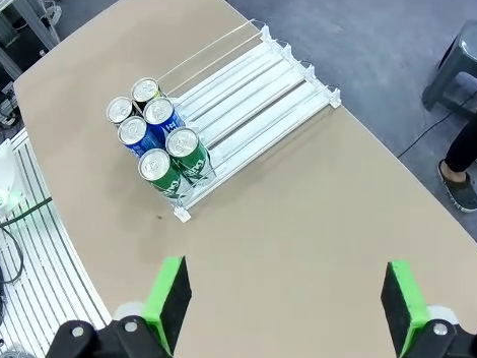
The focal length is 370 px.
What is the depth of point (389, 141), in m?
1.642
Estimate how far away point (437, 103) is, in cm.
170.2
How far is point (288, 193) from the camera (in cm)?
64.8
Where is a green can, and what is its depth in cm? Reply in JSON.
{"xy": [189, 152], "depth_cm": 53.8}
